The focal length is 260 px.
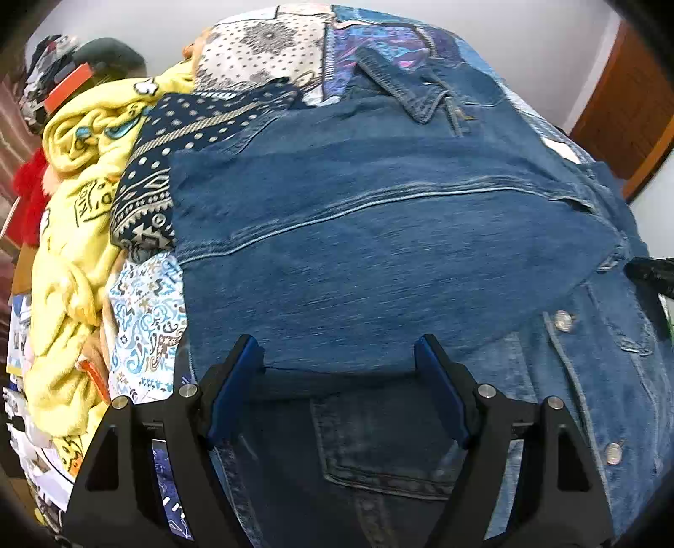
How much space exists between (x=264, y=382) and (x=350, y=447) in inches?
2.09

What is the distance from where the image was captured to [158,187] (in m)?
0.178

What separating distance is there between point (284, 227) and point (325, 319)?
0.217 feet

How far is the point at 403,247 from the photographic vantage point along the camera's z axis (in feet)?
0.462

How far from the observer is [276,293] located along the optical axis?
5.58 inches

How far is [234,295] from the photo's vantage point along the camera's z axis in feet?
0.473

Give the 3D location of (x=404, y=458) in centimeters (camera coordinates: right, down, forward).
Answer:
(2.9, 8.2, 9.0)

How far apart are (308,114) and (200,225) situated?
13.3 centimetres

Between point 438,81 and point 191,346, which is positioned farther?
point 438,81

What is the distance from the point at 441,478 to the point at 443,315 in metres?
0.082

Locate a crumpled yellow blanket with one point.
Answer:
[71, 252]

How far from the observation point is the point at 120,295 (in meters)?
0.175

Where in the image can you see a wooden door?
(632, 110)

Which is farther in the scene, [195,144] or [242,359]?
[195,144]

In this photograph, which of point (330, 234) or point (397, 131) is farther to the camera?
point (397, 131)

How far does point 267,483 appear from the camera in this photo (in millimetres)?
88

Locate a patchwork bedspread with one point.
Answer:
(269, 46)

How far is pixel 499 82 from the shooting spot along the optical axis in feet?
1.389

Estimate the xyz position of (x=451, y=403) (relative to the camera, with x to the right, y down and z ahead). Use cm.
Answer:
(3.7, 4.3, 7.1)

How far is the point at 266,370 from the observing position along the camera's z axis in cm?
12.1
